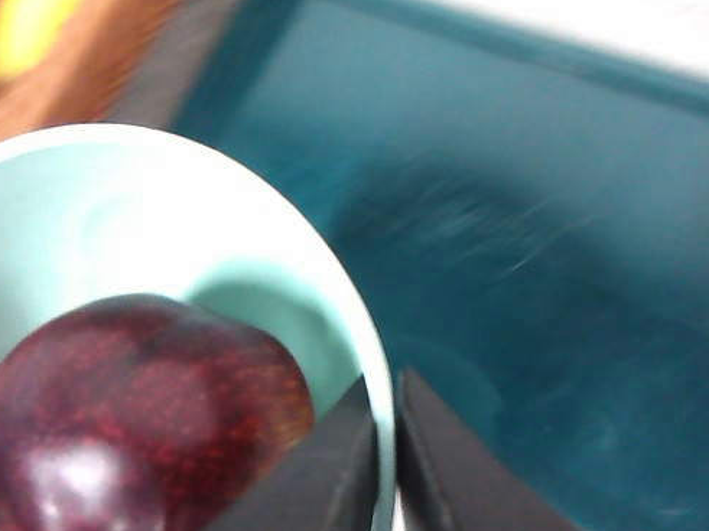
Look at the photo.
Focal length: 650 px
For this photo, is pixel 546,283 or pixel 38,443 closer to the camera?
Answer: Pixel 38,443
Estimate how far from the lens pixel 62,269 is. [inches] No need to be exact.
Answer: 6 inches
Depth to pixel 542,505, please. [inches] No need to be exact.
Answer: 3 inches
